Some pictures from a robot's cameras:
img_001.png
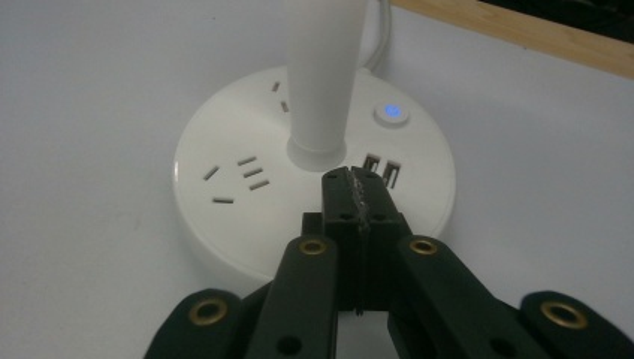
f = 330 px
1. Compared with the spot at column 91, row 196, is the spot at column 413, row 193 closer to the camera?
yes
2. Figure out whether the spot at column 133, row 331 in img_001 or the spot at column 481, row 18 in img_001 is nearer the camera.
the spot at column 133, row 331 in img_001
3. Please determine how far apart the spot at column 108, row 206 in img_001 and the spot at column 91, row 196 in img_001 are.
about 0.4 inches
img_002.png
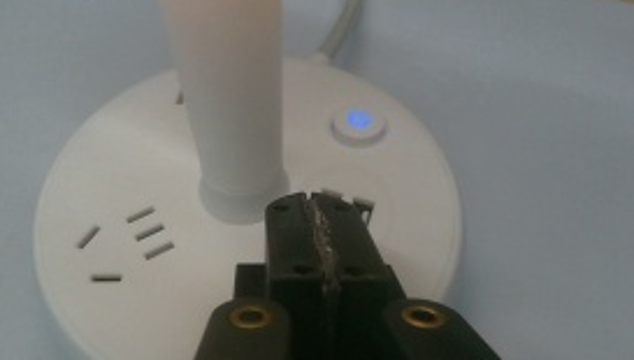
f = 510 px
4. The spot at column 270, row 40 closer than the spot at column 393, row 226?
yes
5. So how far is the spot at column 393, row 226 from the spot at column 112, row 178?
about 3.1 inches
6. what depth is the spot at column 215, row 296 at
about 4.6 inches
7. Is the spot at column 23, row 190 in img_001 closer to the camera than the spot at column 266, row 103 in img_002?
no
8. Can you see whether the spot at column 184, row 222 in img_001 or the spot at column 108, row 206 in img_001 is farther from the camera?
the spot at column 108, row 206 in img_001
